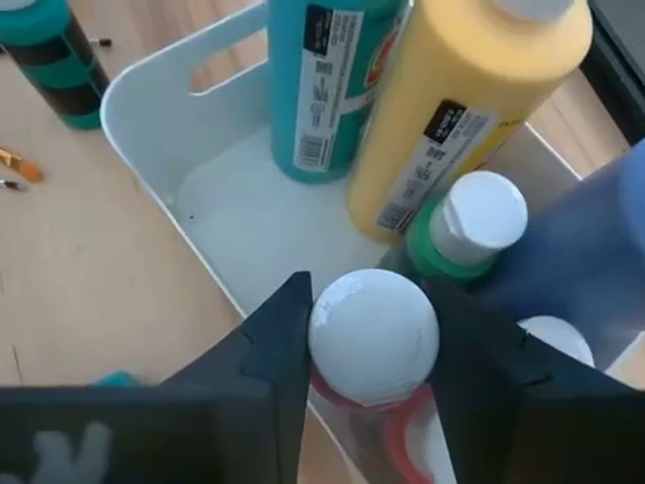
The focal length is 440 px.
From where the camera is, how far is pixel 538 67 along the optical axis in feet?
0.373

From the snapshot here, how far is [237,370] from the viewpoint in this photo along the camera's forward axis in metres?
0.062

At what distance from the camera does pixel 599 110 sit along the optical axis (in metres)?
0.285

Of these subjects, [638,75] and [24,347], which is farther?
[638,75]

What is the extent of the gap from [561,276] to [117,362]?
192 millimetres

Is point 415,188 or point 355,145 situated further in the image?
point 355,145

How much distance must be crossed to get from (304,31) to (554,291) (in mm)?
115

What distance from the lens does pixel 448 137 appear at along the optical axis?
0.142m

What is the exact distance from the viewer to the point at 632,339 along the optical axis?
139mm

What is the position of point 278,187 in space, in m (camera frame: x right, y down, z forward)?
(-0.024, -0.030, 0.242)

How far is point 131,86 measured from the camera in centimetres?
16.9

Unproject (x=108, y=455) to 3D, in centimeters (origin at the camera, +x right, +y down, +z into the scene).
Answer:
(-1.8, 1.8, 3.7)

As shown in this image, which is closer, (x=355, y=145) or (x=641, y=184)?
(x=641, y=184)

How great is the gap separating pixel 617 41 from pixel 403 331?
30.9cm

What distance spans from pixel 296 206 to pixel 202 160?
5.6cm

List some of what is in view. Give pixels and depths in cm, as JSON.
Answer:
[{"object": "white cap", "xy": [374, 338], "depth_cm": 8.4}, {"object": "blue bottle", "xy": [640, 242], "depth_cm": 10.4}]

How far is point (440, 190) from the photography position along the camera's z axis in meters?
0.175

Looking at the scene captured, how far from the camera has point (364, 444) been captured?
20.0 centimetres
